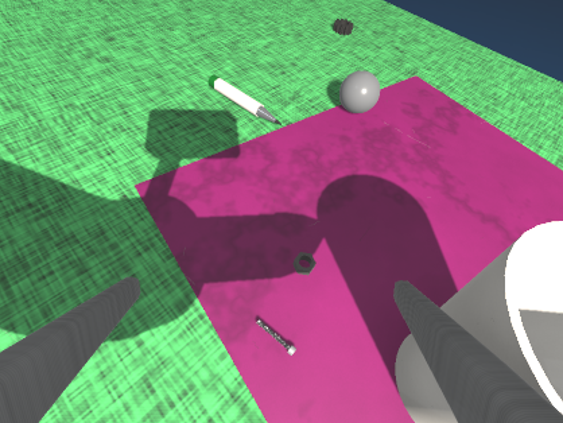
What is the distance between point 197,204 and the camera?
21.4 cm

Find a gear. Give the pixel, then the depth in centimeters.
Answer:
(342, 27), 39.9 centimeters

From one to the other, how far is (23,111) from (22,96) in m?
0.023

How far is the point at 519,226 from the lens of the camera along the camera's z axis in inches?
9.24

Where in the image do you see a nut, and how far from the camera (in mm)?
[306, 257], 194 mm

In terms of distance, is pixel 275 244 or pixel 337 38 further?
pixel 337 38

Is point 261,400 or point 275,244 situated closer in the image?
point 261,400

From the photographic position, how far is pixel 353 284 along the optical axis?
0.191 m

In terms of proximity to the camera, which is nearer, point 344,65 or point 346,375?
point 346,375

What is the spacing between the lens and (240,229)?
0.675 ft

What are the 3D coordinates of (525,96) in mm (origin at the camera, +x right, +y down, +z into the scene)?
(313, -148, 364)

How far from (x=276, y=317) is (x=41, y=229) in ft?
0.545

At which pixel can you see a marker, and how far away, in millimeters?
(241,99), 275 millimeters

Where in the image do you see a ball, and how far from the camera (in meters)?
[360, 92], 0.269 meters

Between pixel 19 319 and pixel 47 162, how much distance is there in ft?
0.401

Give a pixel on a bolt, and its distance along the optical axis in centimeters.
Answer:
[276,337], 16.4 centimeters

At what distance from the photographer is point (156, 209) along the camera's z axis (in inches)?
8.19

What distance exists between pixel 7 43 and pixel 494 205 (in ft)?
1.678

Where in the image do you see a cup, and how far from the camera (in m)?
(559, 329), 0.131 m

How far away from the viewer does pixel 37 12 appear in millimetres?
351

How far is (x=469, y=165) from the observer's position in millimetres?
272

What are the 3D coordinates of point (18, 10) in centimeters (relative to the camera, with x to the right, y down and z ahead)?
(-32.1, -24.5, 35.0)

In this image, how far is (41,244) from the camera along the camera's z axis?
0.187 m
